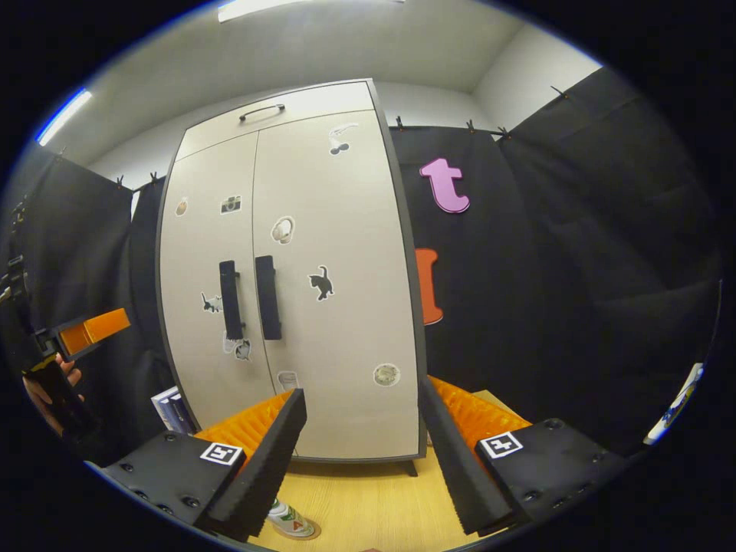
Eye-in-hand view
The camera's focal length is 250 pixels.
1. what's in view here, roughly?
A pale cabinet with stickers, black curtains, a pink letter t, a red-orange letter, a shoe on a wood-look floor, and orange-and-black grippers.
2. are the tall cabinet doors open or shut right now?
Both doors are shut.
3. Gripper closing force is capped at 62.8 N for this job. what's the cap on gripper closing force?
It's capped at 62.8 N.
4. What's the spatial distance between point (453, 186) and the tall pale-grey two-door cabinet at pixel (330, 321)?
87.7 centimeters
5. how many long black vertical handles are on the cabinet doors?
There are two, one on each door.
